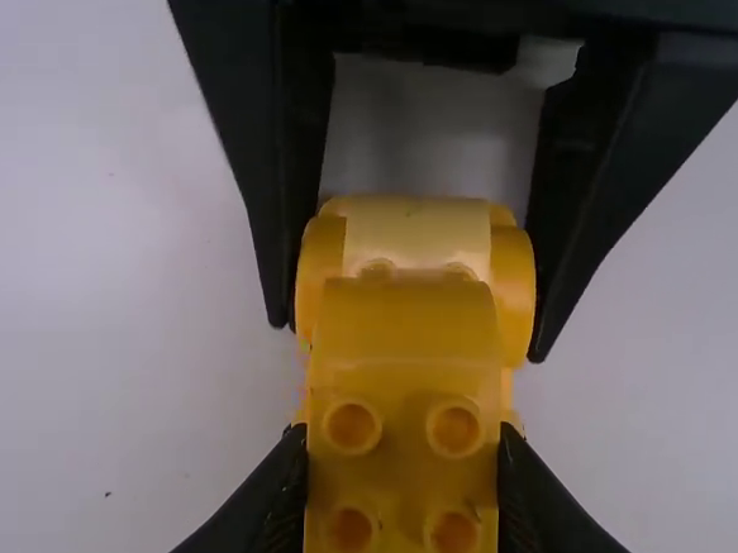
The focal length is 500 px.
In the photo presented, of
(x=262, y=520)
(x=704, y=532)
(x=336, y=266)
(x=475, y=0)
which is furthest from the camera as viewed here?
(x=704, y=532)

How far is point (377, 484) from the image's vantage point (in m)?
0.08

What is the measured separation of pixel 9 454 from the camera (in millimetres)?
145

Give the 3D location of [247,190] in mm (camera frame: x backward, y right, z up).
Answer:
(-110, -27, 19)

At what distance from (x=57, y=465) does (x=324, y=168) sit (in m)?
0.12

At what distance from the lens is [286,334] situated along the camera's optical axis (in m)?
0.14

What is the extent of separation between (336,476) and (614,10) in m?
0.09

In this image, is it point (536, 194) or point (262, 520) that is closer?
point (262, 520)

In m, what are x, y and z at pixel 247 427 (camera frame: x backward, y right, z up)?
(-0.143, -0.035, -0.043)

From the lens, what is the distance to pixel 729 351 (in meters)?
0.14

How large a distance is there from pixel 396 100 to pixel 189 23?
7.2 cm

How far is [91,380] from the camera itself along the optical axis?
0.15m

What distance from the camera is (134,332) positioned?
0.15m

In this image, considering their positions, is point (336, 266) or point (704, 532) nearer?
point (336, 266)

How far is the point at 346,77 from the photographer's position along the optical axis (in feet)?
0.49

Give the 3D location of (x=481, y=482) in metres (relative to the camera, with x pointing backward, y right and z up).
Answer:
(-0.081, 0.019, -0.034)

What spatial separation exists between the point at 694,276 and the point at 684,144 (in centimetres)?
6.4

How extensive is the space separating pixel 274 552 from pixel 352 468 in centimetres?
2.0

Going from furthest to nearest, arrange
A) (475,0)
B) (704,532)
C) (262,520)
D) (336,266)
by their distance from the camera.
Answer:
(704,532)
(336,266)
(475,0)
(262,520)

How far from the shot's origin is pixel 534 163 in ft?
0.47

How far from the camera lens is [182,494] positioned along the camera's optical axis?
142 mm

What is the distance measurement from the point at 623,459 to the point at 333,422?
0.323 feet

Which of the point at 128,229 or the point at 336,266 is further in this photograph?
the point at 128,229
